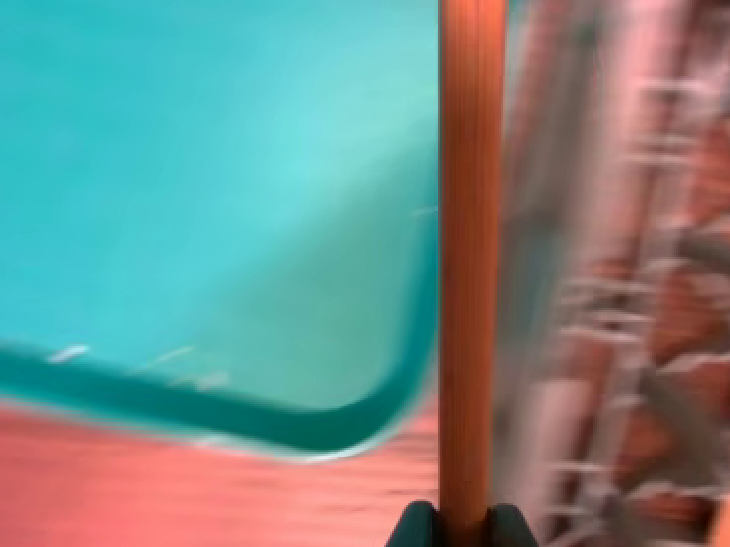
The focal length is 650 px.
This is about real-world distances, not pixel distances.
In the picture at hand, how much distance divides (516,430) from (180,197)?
15.3 centimetres

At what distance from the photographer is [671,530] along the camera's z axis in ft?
0.788

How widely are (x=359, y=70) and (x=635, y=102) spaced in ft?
0.319

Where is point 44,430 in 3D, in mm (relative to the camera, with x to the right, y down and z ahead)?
(-127, 64, 278)

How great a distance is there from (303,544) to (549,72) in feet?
0.696

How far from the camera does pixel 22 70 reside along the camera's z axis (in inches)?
9.87

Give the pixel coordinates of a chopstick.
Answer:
(470, 185)

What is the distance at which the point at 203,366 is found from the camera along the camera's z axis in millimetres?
262

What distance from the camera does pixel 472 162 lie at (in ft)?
0.234

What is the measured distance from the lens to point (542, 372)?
0.777ft

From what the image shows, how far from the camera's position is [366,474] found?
0.867 feet

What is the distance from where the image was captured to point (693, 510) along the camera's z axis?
0.795 ft

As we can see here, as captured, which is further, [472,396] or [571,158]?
[571,158]

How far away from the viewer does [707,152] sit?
8.71 inches

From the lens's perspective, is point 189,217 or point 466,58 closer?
point 466,58

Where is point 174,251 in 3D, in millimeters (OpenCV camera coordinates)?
(-70, -8, 255)

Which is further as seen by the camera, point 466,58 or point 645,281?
point 645,281

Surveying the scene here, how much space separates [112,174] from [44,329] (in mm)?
67
